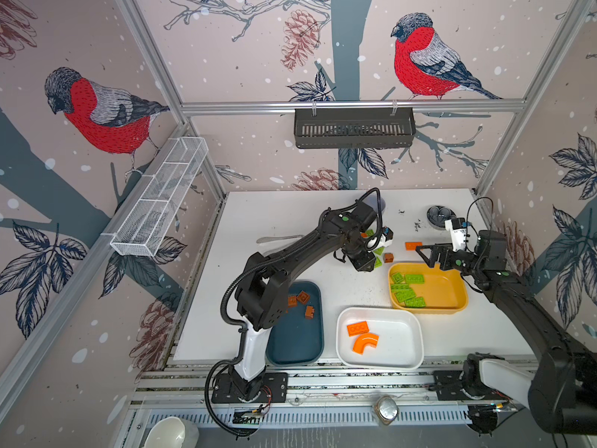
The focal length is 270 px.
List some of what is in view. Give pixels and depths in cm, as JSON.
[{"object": "green lego brick in tray", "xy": [403, 295], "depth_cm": 90.8}, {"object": "green long lego brick", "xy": [419, 301], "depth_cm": 89.8}, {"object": "orange curved lego arch", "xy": [370, 339], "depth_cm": 82.7}, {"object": "orange flat lego plate", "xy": [360, 327], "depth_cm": 84.9}, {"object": "round silver knob", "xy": [386, 410], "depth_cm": 61.6}, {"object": "yellow rectangular tray", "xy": [443, 291], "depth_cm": 93.2}]
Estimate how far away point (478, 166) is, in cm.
119.9
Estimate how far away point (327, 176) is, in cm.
124.5
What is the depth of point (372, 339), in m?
0.82
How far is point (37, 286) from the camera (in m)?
0.52
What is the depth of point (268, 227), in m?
1.13
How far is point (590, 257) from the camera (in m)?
0.71
